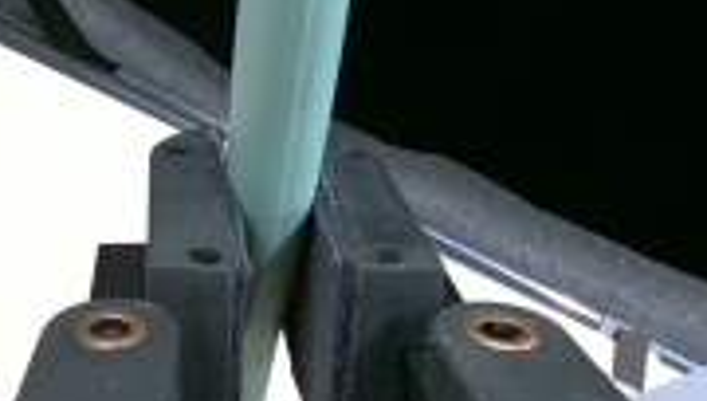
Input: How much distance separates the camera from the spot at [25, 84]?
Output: The spot at [25, 84] sits about 61.1 cm away.
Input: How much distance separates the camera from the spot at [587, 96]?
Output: The spot at [587, 96] sits about 139.0 cm away.
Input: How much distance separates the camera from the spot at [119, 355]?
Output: The spot at [119, 355] sits about 7.1 cm away.
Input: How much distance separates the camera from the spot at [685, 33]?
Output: The spot at [685, 33] sits about 127.9 cm away.
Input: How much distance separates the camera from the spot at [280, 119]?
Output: The spot at [280, 119] sits about 9.3 cm away.
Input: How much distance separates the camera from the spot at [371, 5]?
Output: The spot at [371, 5] sits about 138.9 cm away.
